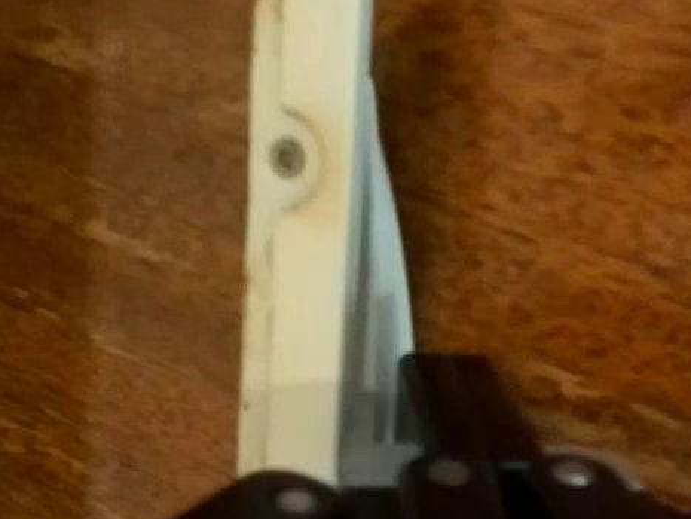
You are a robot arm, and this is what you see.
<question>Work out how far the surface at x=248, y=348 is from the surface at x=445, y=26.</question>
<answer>Just about 2.5 in.</answer>
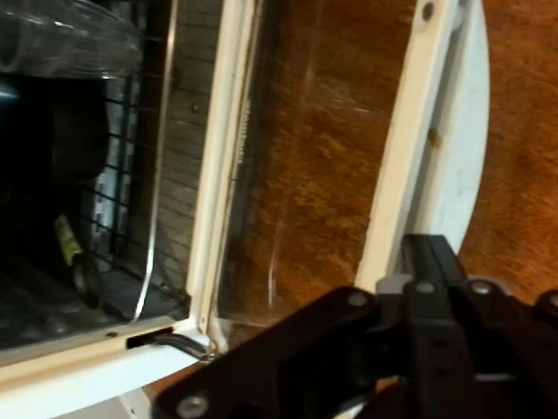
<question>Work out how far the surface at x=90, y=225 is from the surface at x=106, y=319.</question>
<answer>Just about 4.0 in.</answer>
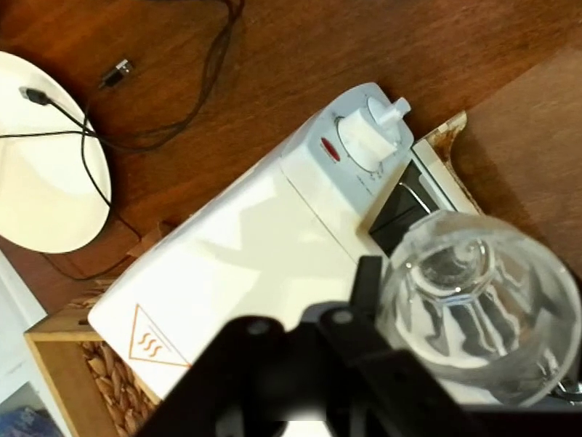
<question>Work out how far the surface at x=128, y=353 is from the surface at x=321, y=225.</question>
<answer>Just about 7.6 in.</answer>
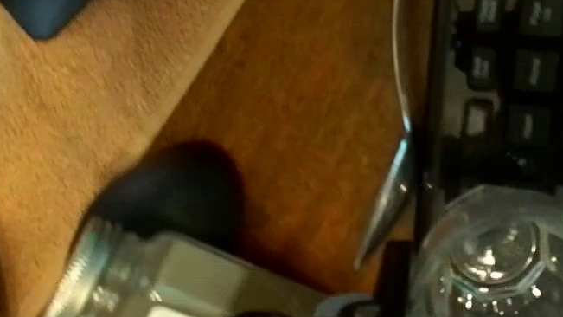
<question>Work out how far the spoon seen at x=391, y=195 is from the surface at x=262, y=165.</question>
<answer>Just about 2.5 in.</answer>
